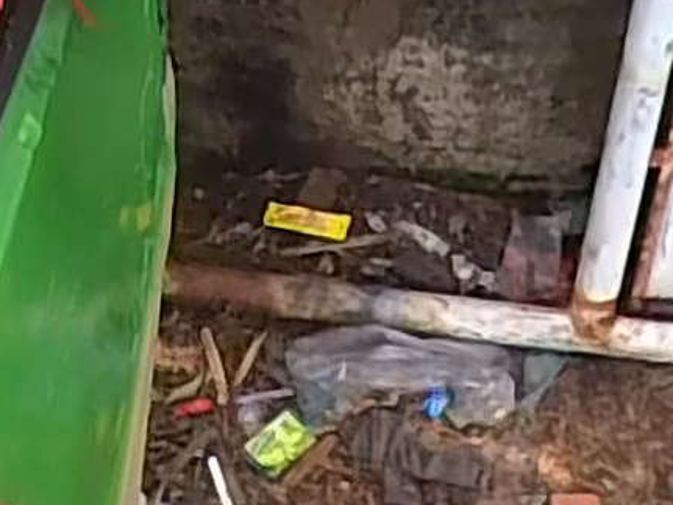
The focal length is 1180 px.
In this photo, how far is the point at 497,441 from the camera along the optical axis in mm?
1533

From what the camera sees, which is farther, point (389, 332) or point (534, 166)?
point (534, 166)

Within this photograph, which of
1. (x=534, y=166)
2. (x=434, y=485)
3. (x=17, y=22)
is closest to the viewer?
(x=17, y=22)

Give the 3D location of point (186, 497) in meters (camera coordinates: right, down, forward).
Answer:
(-0.187, 0.305, 1.471)

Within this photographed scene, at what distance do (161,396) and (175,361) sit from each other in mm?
57

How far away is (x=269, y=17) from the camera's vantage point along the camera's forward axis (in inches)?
62.81

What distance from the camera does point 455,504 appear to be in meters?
1.480

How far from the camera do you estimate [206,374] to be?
1.564 meters

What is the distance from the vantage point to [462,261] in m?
1.681

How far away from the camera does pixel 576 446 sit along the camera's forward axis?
1.529 meters

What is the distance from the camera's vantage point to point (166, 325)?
1589mm

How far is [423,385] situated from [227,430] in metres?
0.260

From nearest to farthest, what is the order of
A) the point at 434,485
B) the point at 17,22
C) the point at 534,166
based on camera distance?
the point at 17,22
the point at 434,485
the point at 534,166

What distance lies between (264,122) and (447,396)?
0.472 meters

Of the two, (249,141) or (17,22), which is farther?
(249,141)

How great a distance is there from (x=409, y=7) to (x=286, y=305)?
0.426 meters

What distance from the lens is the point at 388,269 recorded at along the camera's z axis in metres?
1.652

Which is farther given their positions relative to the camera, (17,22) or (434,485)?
(434,485)

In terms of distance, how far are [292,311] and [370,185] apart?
278 millimetres

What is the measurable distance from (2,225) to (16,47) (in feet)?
0.310

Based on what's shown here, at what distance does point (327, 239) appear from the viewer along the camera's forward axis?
1.711 metres

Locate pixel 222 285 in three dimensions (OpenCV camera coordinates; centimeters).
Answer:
(-15.2, 4.4, 157.5)

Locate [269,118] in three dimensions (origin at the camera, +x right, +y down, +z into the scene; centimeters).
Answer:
(-9.7, -19.3, 170.0)
